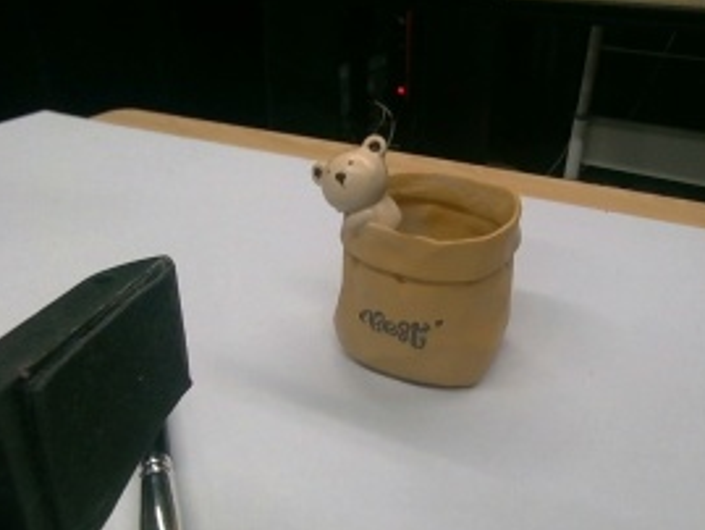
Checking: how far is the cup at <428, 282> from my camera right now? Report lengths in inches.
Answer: Close to 8.9 in.
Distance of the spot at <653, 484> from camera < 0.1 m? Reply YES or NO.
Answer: NO
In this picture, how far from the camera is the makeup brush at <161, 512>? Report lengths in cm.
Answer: About 20.1 cm.
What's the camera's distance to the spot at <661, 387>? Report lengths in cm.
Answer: About 24.5 cm.
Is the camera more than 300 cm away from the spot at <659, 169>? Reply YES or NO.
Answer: NO
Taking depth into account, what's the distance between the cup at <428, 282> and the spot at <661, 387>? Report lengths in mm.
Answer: Straight line: 122 mm.
